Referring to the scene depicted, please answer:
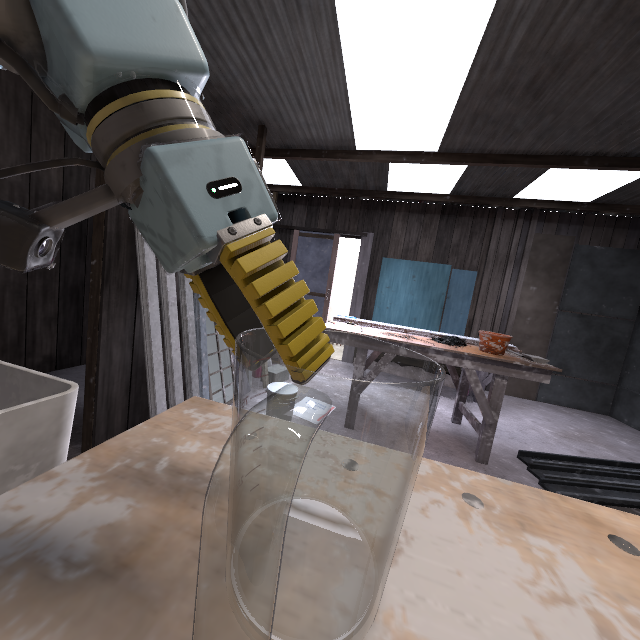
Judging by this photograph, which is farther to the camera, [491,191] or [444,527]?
[491,191]

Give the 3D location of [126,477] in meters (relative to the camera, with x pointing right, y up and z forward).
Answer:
(-0.162, -0.132, 0.210)

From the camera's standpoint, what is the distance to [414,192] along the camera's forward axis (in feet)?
11.279

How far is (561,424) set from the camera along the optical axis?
283.9cm

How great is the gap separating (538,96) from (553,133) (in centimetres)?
51.8

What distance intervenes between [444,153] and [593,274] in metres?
2.735

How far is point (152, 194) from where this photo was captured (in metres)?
0.121

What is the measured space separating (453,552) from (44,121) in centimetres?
333.9

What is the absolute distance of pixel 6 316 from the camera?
1934mm

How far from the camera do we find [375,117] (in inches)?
84.00

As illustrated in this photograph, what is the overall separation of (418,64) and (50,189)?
2.933m

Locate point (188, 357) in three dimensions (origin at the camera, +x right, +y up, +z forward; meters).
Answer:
(-0.847, -0.242, 1.617)

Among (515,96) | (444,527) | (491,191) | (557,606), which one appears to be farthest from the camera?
(491,191)

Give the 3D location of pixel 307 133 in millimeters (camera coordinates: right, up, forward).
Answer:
(-125, 1868, 2513)

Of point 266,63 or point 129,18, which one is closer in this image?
point 129,18

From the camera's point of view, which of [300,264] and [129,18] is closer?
[129,18]

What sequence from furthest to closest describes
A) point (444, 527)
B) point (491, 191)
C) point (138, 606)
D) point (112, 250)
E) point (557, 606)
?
1. point (491, 191)
2. point (112, 250)
3. point (444, 527)
4. point (557, 606)
5. point (138, 606)

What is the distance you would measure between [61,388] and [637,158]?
3869mm

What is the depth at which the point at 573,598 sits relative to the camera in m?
0.168

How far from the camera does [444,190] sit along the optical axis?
10.607 ft

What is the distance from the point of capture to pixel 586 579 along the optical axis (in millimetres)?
182

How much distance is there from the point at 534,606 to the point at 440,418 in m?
2.711

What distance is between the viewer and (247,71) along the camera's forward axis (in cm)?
189.2
